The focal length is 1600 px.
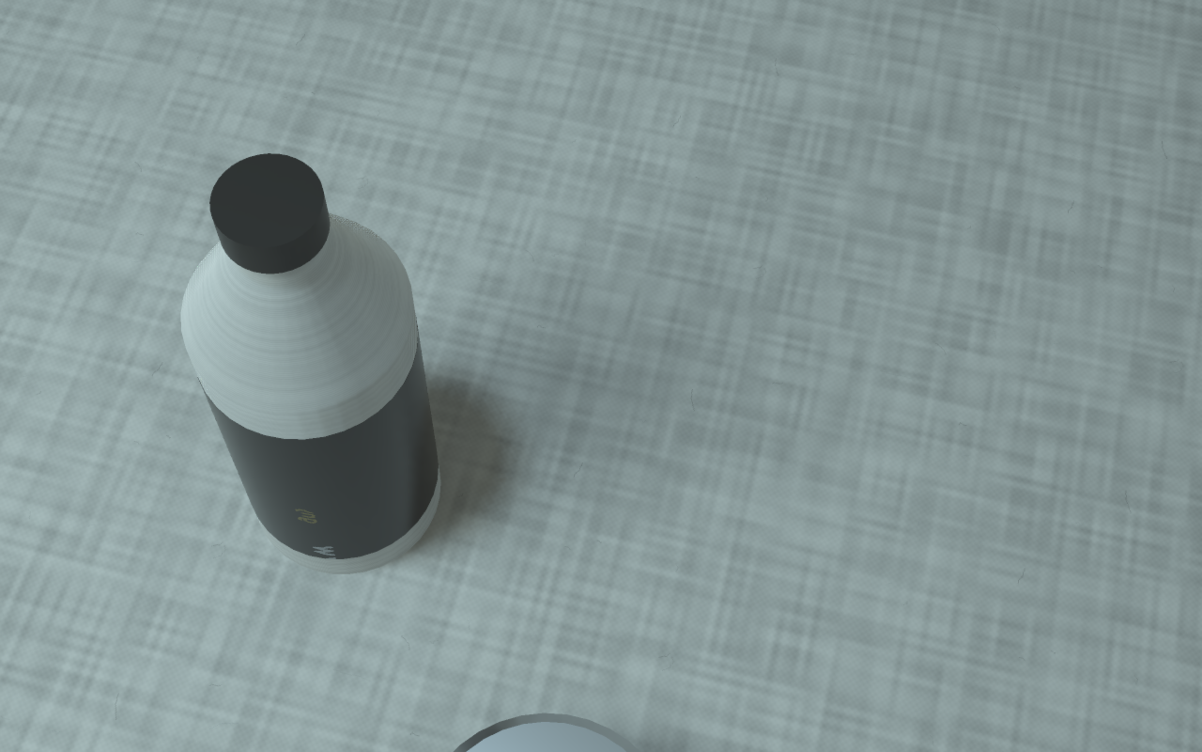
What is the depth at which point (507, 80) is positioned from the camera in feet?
2.22

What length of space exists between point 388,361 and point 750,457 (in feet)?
0.59

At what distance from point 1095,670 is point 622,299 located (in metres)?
0.22

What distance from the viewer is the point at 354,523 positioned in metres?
0.53

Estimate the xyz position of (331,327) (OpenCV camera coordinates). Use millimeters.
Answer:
(-75, -14, 447)

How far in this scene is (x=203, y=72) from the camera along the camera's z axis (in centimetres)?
67.5

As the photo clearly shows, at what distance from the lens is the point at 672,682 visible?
55.6 centimetres

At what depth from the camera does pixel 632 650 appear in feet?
1.84

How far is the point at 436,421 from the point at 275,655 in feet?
0.34

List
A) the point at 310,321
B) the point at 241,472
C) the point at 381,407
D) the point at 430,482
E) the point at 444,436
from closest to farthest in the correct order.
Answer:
the point at 310,321 → the point at 381,407 → the point at 241,472 → the point at 430,482 → the point at 444,436

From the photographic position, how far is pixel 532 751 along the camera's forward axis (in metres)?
0.51

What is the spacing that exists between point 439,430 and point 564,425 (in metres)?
0.05

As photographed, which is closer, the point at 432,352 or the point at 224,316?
the point at 224,316

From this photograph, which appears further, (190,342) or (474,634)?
(474,634)

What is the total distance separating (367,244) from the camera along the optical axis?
1.524ft

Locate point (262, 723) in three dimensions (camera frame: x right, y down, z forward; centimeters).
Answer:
(-11.6, 11.8, 54.6)

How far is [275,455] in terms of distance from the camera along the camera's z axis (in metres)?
0.48
